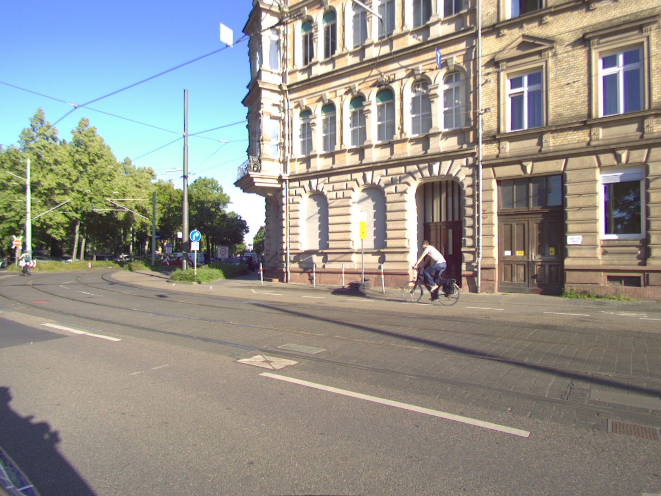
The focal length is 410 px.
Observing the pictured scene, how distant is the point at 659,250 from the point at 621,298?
6.53 ft

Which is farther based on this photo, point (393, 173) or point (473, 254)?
point (393, 173)

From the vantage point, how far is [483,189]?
14.7 metres

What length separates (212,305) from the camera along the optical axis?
10.3 metres

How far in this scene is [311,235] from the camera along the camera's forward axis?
19.2 meters

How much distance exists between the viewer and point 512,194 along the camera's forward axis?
1624cm

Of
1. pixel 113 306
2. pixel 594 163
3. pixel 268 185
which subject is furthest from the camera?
pixel 268 185

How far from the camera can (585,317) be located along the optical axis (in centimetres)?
863

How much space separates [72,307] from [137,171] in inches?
2947

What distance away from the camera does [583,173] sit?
13.0m

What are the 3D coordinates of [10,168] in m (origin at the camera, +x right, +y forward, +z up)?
(-35.54, 44.77, 8.53)

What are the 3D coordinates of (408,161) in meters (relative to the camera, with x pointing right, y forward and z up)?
(3.04, 16.18, 3.28)

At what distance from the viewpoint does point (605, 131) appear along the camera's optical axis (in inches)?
502

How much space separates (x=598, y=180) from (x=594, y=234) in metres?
1.59

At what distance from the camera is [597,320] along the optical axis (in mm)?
8205

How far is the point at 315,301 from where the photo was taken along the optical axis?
37.3ft

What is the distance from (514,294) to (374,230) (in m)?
6.19

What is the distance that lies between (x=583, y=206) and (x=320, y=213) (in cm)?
1019

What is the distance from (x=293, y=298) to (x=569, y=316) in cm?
718

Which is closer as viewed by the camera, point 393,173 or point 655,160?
point 655,160

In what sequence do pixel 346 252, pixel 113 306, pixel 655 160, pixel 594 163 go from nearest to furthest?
1. pixel 113 306
2. pixel 655 160
3. pixel 594 163
4. pixel 346 252

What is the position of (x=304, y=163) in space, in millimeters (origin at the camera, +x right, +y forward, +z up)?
(-1255, 19446, 3907)

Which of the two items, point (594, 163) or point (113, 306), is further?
point (594, 163)
